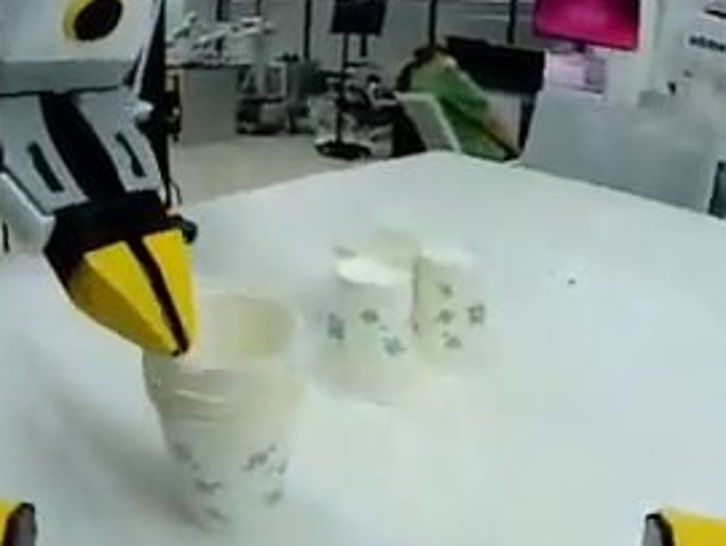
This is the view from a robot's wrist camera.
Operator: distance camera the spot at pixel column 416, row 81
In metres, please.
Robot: 2.208 meters.
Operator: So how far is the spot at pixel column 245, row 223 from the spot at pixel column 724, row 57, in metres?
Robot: 2.141 meters.
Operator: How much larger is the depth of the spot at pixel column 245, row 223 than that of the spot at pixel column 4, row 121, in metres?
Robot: 0.538 meters.
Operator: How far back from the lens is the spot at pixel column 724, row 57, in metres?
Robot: 1.842 meters.
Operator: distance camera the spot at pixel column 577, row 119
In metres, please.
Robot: 1.183 meters.
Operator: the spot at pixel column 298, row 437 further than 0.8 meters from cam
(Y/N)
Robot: N.
